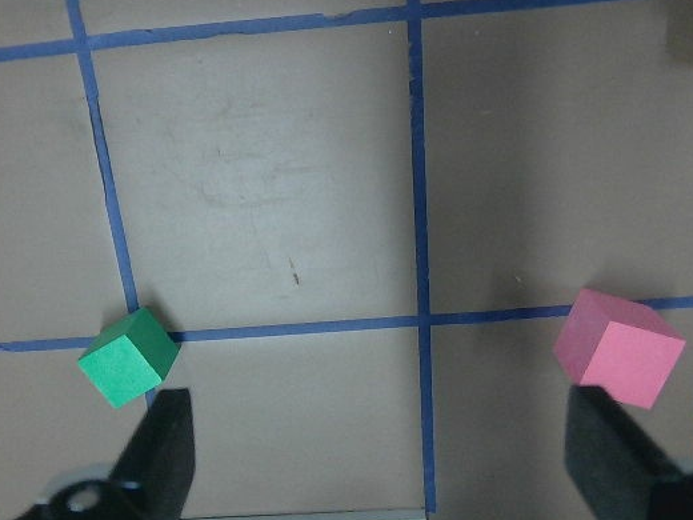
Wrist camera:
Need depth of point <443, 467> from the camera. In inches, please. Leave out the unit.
22.2
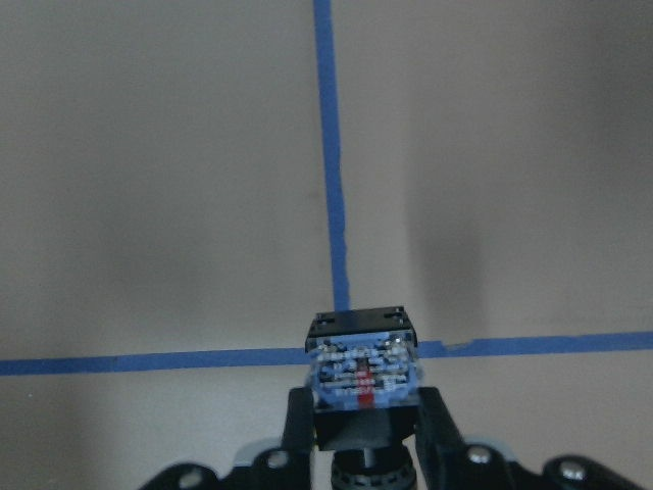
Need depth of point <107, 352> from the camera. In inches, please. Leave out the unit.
11.1
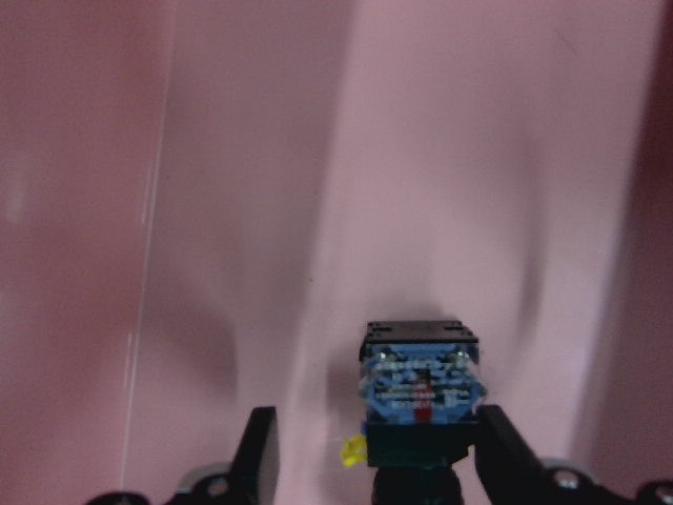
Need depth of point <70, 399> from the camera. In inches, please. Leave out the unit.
6.2
